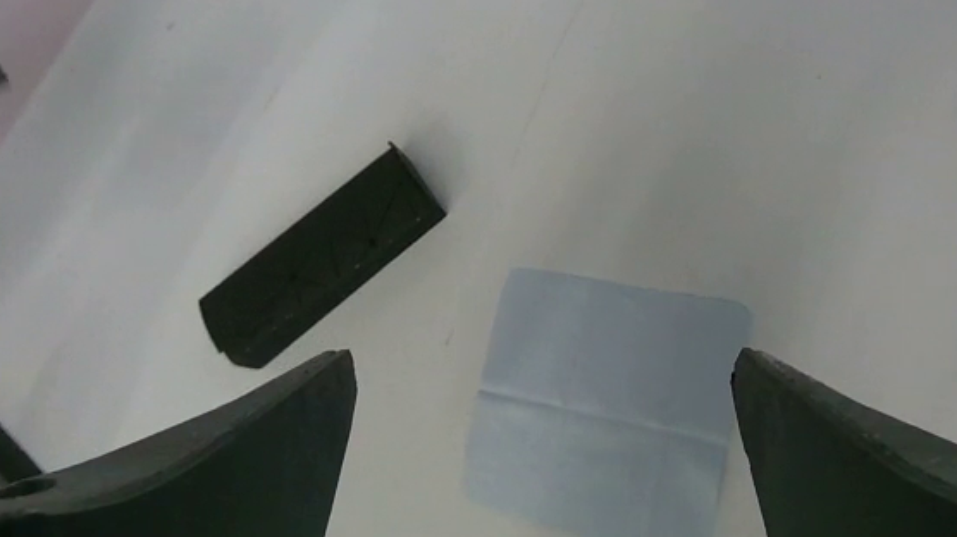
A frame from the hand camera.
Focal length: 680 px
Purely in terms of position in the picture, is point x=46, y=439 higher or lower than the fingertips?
Lower

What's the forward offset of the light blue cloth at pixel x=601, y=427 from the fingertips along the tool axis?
8.9 cm

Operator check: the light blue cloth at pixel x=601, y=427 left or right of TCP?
Right

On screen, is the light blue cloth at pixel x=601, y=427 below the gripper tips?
Yes

